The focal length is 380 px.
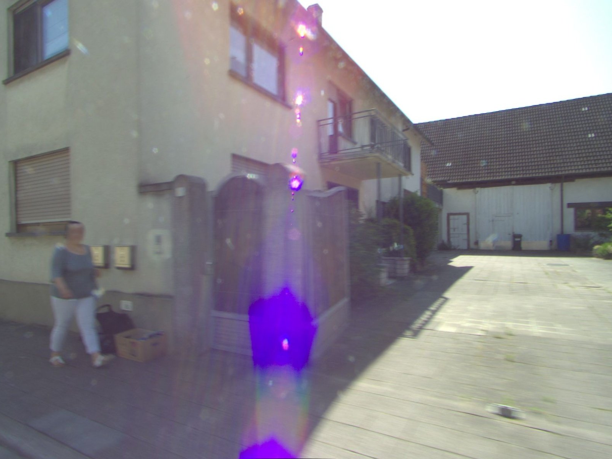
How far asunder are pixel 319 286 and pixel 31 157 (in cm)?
553

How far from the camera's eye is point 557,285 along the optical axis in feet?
32.9

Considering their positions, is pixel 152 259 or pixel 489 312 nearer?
pixel 152 259

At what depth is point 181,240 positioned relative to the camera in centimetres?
437

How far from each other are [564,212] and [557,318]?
61.1 ft

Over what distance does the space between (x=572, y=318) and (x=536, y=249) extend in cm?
1838

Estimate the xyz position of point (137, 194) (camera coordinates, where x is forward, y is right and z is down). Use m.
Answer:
(4.88, -2.24, -0.45)

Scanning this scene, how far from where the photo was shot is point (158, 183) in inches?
202

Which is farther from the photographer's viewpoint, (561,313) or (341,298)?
(561,313)

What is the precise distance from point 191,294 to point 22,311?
4.11m

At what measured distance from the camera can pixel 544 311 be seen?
6.78m

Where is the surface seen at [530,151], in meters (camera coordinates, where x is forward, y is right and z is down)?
(23.46, 13.46, -4.52)

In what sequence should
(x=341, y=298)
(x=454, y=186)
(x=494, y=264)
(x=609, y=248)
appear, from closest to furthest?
(x=341, y=298) → (x=494, y=264) → (x=609, y=248) → (x=454, y=186)

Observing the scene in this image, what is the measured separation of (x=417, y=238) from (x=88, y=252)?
10753 mm

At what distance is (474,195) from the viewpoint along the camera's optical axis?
77.9 ft

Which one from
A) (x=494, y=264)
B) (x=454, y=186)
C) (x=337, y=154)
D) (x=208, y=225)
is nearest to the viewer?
(x=208, y=225)

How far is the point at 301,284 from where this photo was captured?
385 centimetres

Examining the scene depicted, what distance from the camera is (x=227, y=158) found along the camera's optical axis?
6367mm

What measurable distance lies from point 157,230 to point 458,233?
73.7 feet

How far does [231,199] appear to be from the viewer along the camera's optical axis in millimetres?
4348

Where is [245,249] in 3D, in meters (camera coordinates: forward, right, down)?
(4.24, -0.69, 0.22)

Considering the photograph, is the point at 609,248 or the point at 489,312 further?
the point at 609,248

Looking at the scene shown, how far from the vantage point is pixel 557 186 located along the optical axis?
21835 mm
